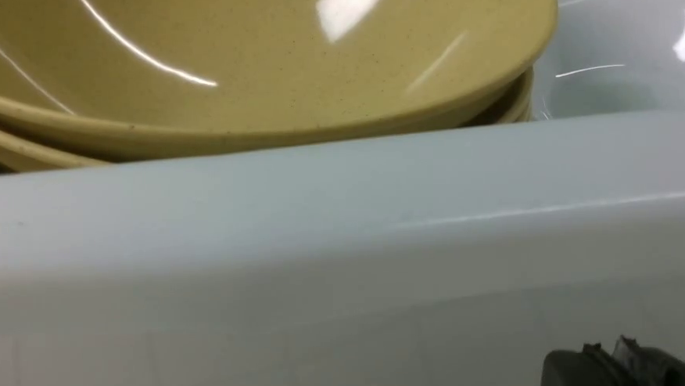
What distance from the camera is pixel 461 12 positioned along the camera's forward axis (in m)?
0.289

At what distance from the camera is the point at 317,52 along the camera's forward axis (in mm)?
328

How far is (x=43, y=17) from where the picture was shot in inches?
11.20

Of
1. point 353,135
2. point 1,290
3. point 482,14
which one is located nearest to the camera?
point 1,290

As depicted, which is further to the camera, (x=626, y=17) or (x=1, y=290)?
(x=626, y=17)

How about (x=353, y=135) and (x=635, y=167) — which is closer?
(x=635, y=167)

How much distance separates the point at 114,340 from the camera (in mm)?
132

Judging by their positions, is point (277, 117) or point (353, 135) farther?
point (277, 117)

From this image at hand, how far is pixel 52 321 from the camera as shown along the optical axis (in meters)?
0.124

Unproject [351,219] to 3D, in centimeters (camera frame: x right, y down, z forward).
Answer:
(0.2, 0.5, 12.4)

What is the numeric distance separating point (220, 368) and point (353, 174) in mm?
50

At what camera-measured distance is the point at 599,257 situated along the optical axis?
0.130 metres

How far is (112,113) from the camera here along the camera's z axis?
29.1 cm

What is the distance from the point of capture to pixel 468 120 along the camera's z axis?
20.5 centimetres

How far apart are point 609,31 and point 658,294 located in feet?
0.743

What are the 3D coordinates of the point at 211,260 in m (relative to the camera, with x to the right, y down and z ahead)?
(-0.022, 0.011, 0.119)

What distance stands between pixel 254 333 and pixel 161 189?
3.2 centimetres

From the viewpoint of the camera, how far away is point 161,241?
120 millimetres

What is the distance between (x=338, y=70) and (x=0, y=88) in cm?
14.0

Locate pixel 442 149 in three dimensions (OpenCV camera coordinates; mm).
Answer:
(19, -8, 136)

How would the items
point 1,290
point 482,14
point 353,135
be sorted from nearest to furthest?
point 1,290
point 353,135
point 482,14

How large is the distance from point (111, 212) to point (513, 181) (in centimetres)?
7.3

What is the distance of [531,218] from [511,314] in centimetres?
2.7
